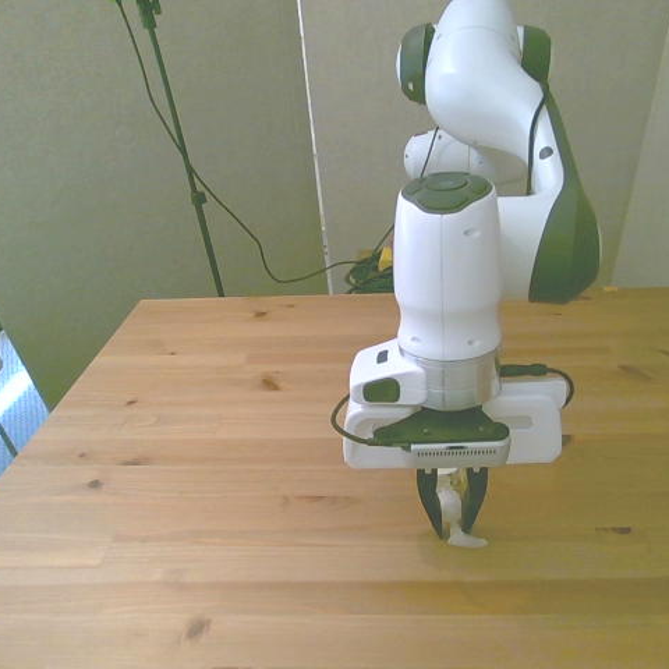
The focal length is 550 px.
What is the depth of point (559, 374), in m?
0.476
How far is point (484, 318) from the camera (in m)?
0.425
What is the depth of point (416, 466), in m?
0.513
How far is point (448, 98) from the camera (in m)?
0.588
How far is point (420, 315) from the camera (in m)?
0.422
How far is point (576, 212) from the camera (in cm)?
45.7
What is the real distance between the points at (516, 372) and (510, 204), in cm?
14.7
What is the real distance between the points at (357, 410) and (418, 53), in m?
0.500
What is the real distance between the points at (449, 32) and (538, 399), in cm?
41.0
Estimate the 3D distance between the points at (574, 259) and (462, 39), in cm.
29.3
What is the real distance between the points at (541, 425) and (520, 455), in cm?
3.5
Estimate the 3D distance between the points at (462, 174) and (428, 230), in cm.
6.3
